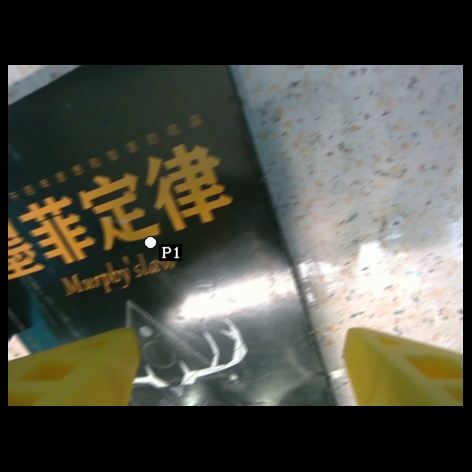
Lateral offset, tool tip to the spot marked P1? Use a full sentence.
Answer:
With respect to the gripper tips, the lateral displacement of the spot marked P1 is 0.035 m to the left.
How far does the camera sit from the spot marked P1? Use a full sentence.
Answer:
The distance from the camera to the spot marked P1 is 0.109 m.
